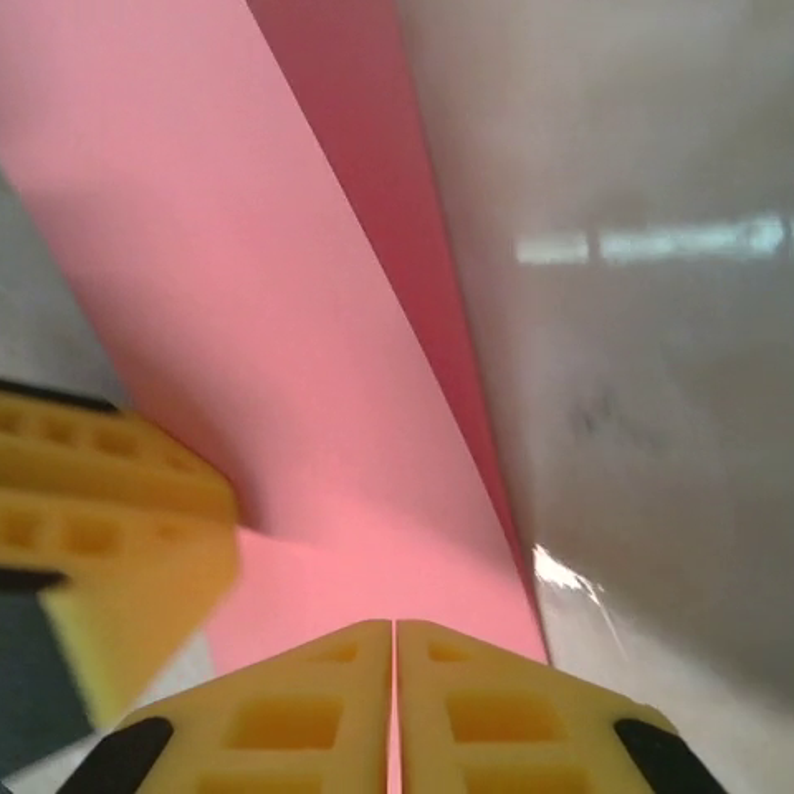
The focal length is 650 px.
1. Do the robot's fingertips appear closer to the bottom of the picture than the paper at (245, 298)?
yes
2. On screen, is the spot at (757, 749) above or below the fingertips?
below
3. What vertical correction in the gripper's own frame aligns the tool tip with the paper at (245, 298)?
up 3.7 centimeters
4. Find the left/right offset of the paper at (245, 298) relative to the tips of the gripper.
left 2.8 centimeters
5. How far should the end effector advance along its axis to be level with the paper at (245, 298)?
approx. 5.1 centimeters
